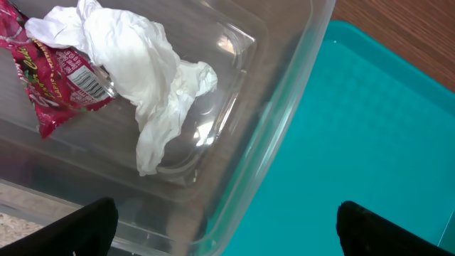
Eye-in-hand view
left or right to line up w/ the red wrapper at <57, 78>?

Left, as far as I can tell.

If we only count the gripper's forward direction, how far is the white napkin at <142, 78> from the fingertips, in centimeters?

Still 9.2 cm.

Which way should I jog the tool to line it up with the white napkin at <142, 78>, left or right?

Pretty sure it's left.

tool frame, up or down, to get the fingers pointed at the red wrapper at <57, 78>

In the end effector's frame, pointing straight at the red wrapper at <57, 78> requires the gripper to move up.

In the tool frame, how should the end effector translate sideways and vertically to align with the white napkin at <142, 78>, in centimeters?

Shift 6.0 cm to the left and 3.2 cm up.

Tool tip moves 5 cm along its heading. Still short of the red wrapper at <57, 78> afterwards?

yes

